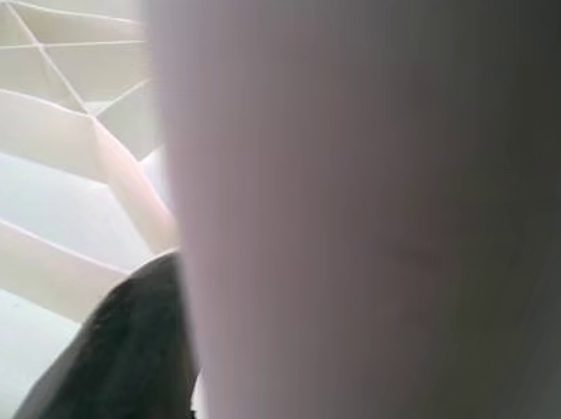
For this photo, is pixel <316, 116> or pixel <95, 316> closer to the camera?
=> Pixel <316, 116>.
I'd like the distance from the camera to pixel <484, 11>.
=> Around 4.2 centimeters.
What distance separates pixel <144, 342> from pixel <484, 11>?
=> Around 5.0 centimeters.
How far from the camera would you say pixel <144, 342> is?
=> Around 6.6 centimeters.
Say how far pixel <95, 316> is from pixel <316, 116>.
=> Around 4.2 centimeters.
Distance of pixel <332, 76> from the lens?
=> Around 4.8 centimeters.
